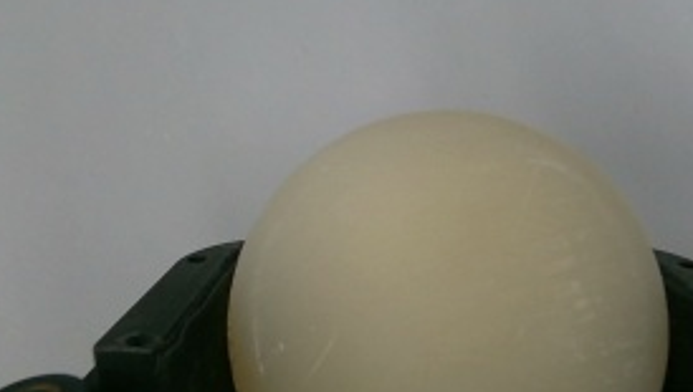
1. Measure how far the surface at (150, 6) and the cream soap bar @ (448, 324) are from each other.
0.116 m
2. Depth to the surface at (689, 112), please.
0.120 m
3. What's the camera's distance to the cream soap bar @ (448, 324)?
0.061 m
4. At what distance from the camera does the surface at (565, 327) appear?
0.060 m
